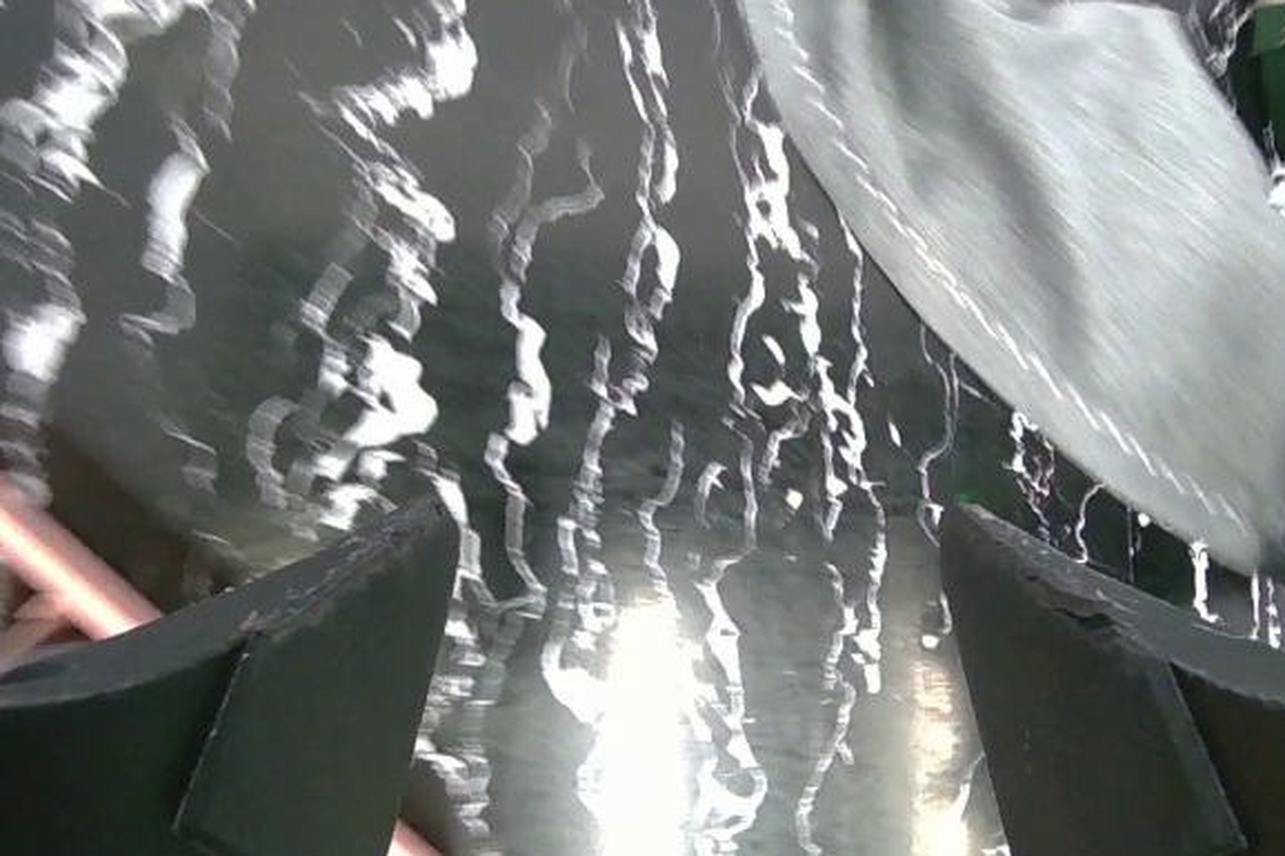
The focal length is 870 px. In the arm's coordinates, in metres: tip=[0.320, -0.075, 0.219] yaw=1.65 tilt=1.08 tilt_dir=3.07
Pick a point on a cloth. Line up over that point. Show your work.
Cloth: at (1039, 165)
Spot straight below the gripper: (557, 558)
Offset right in the image ≈ 0.226 m
Offset up in the image ≈ 0.199 m
Image right, in the arm's axes = (cos(yaw), sin(yaw)) = (cos(1.65), sin(1.65)) = (-0.079, 0.997)
Image up, in the arm's axes = (-sin(yaw), cos(yaw)) = (-0.997, -0.079)
Move = offset right * image right + offset up * image up = 0.226 * (-0.079, 0.997) + 0.199 * (-0.997, -0.079) = (-0.216, 0.210) m
New position = tip + move = (0.320, -0.075) + (-0.216, 0.210) = (0.104, 0.135) m
Distance to move = sqrt((-0.216)^2 + 0.210^2) = 0.301 m
Lined up to begin with (within 0.02 m)? 0.301 >= 0.02, so no
